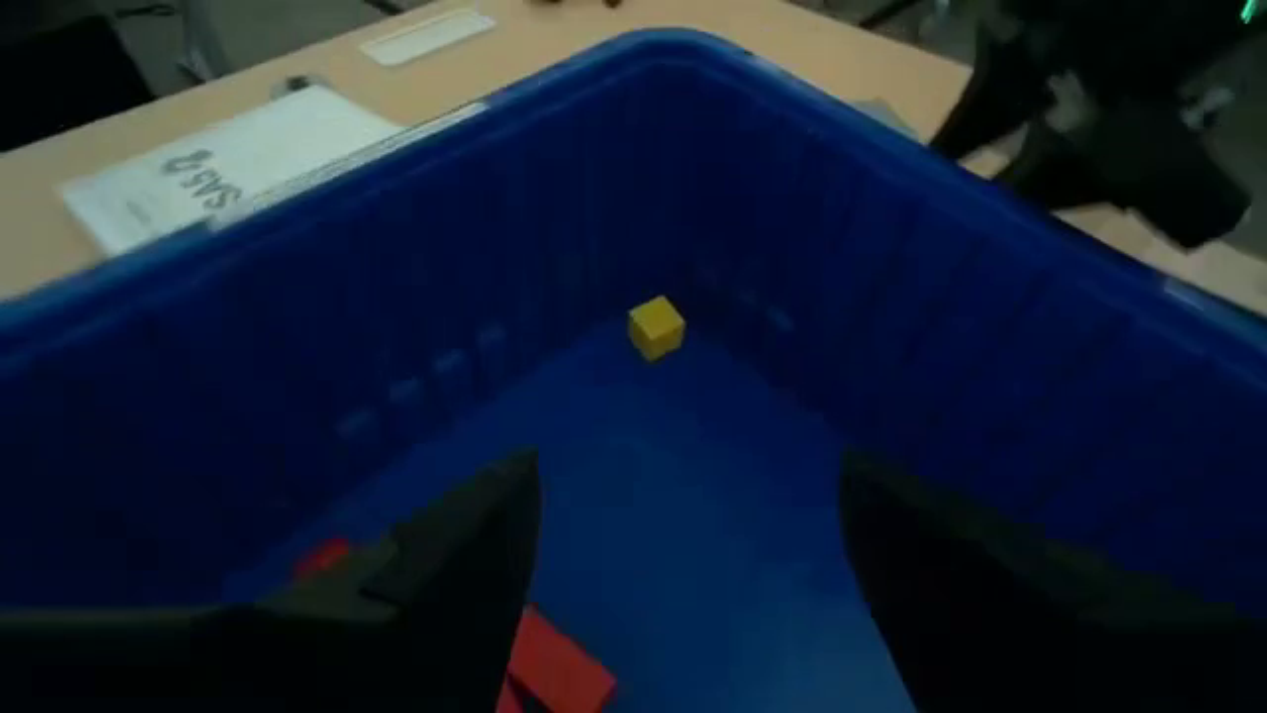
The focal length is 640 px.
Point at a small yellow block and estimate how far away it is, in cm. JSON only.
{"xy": [658, 325], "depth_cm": 46.4}
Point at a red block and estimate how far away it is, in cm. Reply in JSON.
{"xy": [569, 682], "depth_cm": 31.6}
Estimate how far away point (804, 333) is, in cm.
42.2
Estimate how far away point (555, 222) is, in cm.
39.6
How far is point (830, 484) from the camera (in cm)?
41.7
